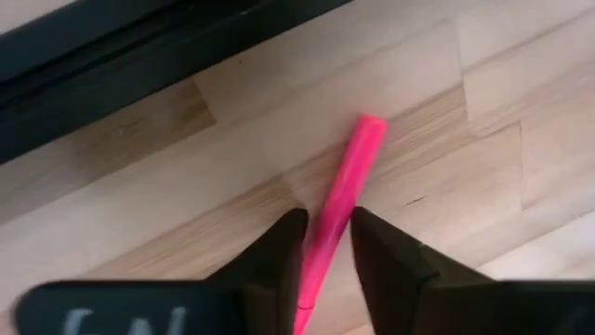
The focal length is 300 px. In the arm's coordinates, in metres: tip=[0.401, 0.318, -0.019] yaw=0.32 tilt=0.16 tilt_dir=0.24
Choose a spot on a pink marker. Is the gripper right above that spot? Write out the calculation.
Pink marker: pixel (337, 209)
Spot straight below the gripper: (327, 222)
Gap right in the image ≈ -0.002 m
Gap up in the image ≈ 0.014 m
Image right, in the arm's axes = (cos(yaw), sin(yaw)) = (cos(0.32), sin(0.32)) = (0.949, 0.315)
Image up, in the arm's axes = (-sin(yaw), cos(yaw)) = (-0.315, 0.949)
Move = gap right × image right + gap up × image up = -0.002 × (0.949, 0.315) + 0.014 × (-0.315, 0.949) = (-0.006, 0.013) m
Target = tip + move = (0.401, 0.318) + (-0.006, 0.013) = (0.395, 0.331) m
Distance to move = √((-0.006)² + 0.013²) = 0.014 m
Lined up (within 0.02 m)? 0.014 < 0.02, so yes
